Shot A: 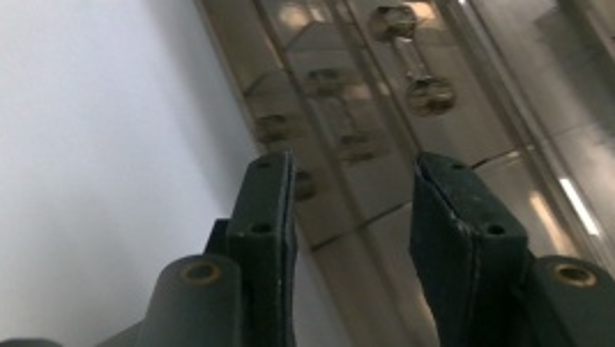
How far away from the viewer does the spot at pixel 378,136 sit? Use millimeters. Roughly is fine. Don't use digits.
One hundred sixty-five millimetres.
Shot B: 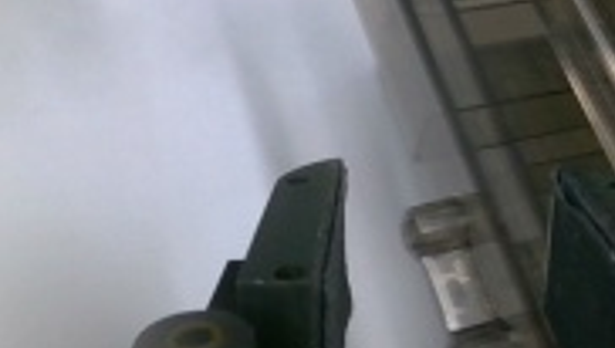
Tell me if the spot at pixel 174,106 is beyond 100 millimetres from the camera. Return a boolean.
True
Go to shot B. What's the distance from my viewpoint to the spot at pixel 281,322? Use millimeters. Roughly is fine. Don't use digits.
Seventy-nine millimetres.
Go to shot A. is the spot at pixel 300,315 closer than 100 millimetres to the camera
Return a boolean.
False
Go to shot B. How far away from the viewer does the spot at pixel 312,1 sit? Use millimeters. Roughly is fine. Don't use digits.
Two hundred seventy-seven millimetres.
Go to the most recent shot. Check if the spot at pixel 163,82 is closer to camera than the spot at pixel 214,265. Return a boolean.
False
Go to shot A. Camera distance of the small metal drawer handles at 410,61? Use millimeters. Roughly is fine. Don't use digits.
One hundred fifty-four millimetres.
